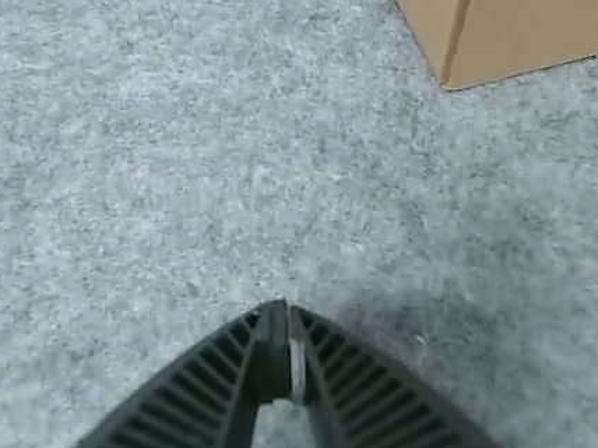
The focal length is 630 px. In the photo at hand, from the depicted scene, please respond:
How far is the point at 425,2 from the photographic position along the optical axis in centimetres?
21.3

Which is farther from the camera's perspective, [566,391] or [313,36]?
[313,36]

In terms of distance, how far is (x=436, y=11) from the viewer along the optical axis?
0.21m

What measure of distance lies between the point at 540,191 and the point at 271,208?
88 mm

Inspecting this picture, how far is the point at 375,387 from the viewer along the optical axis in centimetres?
10.2

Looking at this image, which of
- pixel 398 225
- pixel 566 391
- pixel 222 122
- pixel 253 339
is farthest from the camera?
pixel 222 122

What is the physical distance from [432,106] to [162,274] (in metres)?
0.11

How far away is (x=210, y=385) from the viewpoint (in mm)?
108

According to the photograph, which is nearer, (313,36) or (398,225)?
(398,225)

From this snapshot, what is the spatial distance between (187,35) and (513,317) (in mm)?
155

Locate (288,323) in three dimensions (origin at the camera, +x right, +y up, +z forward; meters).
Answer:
(-0.002, -0.020, 0.126)

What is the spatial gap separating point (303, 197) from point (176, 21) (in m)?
0.09

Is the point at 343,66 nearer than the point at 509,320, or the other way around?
the point at 509,320

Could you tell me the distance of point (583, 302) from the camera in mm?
187

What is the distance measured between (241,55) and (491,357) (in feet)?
0.46

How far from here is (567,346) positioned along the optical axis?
181 millimetres

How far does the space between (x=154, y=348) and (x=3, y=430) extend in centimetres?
4.4

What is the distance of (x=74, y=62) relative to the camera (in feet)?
0.77

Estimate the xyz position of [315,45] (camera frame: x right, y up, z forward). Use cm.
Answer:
(0.6, 6.8, 23.7)

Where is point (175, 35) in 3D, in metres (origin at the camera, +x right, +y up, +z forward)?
(-0.047, 0.072, 0.240)

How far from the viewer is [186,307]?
0.622ft

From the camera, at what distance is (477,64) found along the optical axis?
219 millimetres

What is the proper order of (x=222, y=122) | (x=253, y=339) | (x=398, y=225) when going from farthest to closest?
1. (x=222, y=122)
2. (x=398, y=225)
3. (x=253, y=339)
